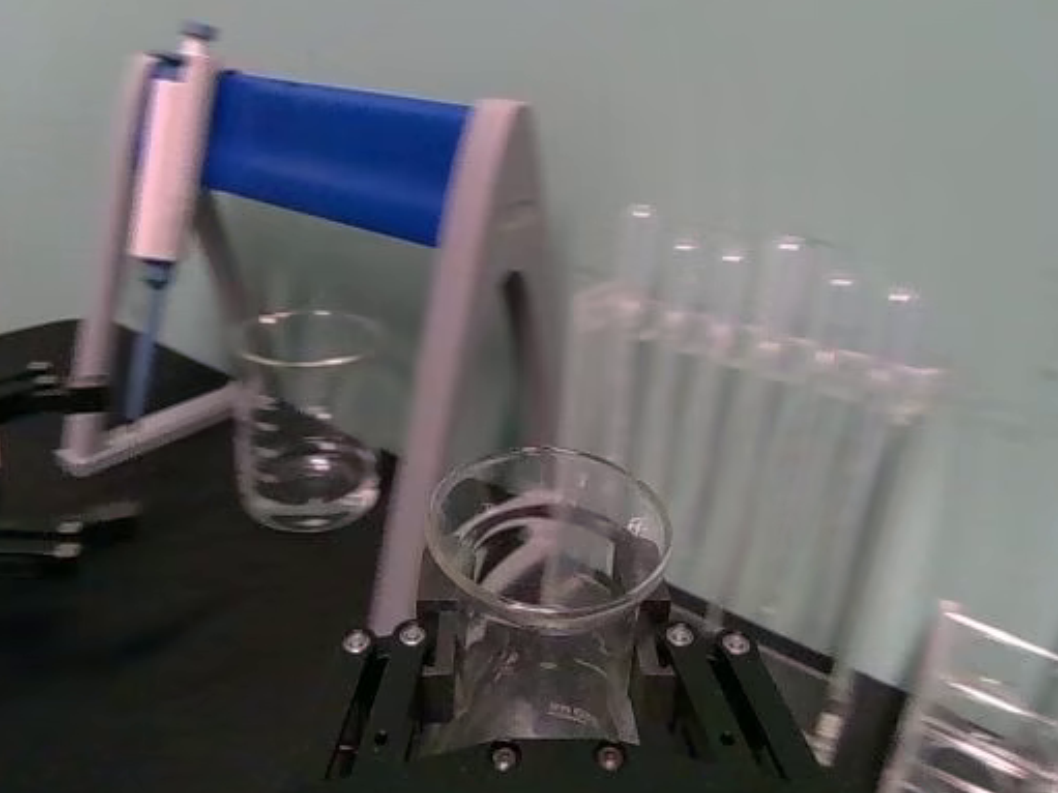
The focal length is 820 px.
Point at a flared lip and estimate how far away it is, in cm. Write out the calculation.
Location: (371, 330)
Edges: (234, 338), (381, 338)
Size in the image = 381 - 234 = 147 px
True size ≈ 9.0 cm
Distance from the camera = focal length × true size / size in the image = 820 × 9.0 / 147 = 50.2 cm
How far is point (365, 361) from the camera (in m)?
0.480
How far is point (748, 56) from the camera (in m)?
0.381
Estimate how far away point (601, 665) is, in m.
0.143
